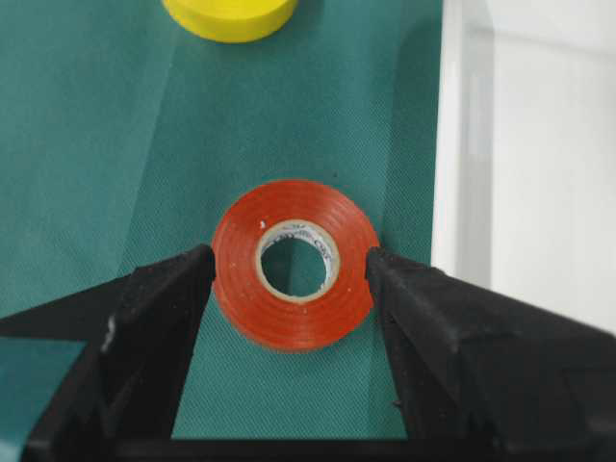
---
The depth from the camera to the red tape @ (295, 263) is 11 inches.
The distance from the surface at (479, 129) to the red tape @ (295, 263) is 5 inches.
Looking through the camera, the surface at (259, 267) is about 10 inches away.
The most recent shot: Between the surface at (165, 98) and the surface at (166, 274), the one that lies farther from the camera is the surface at (165, 98).
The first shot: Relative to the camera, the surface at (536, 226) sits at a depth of 12 inches.
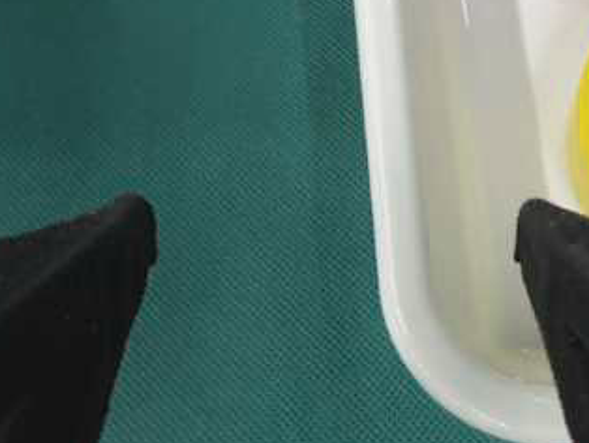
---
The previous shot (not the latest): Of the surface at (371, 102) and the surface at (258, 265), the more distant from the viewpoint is the surface at (371, 102).
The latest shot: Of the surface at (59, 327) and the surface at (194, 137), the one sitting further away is the surface at (194, 137).
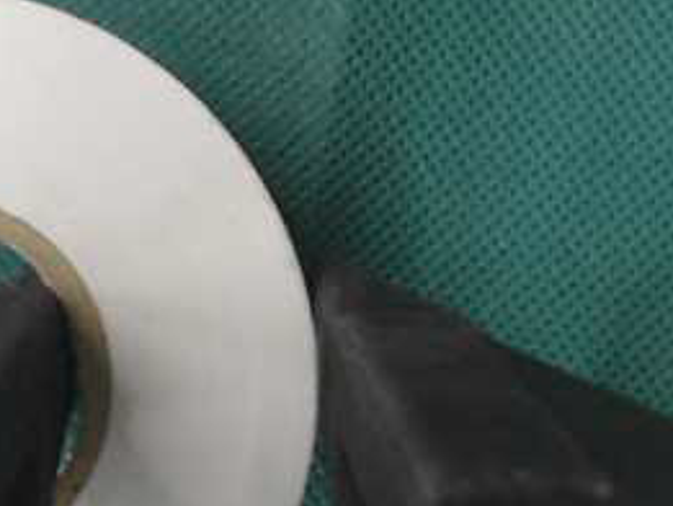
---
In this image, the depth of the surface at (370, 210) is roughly 7 inches.
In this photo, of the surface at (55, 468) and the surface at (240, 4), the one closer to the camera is the surface at (55, 468).
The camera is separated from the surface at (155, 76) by 6 inches.
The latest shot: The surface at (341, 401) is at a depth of 5 inches.
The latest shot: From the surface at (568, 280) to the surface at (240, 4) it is 2 inches.
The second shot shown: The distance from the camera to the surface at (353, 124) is 11 inches.
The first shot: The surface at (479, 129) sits 13 inches from the camera.
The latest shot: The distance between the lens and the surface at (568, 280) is 7 inches.
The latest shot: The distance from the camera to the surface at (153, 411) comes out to 6 inches.
